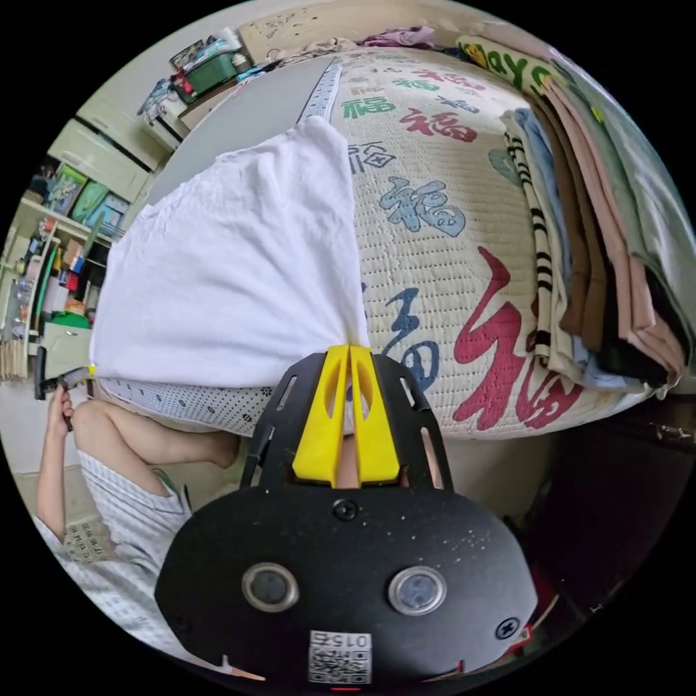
Need depth of point column 267, row 255 from the camera. Use metres. Answer in JSON. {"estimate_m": 0.203}
From where this photo was taken, how far away is point column 253, row 362, in metres? Answer in JSON. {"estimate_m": 0.197}
Point column 204, row 347 and point column 253, row 362: distance, in metres? Answer in JSON. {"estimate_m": 0.064}
More than 0.3m between the camera and point column 524, row 412? Answer in JSON. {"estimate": false}
How far from the camera would you say point column 232, row 370 is, in metres? Answer in JSON. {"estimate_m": 0.195}
Could you estimate how far point column 212, row 259 is from the camera, in metres? Answer in JSON. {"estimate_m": 0.193}
How long would a straight line from point column 212, row 259 to point column 481, row 265 be, in metres? Answer in JSON. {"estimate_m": 0.301}
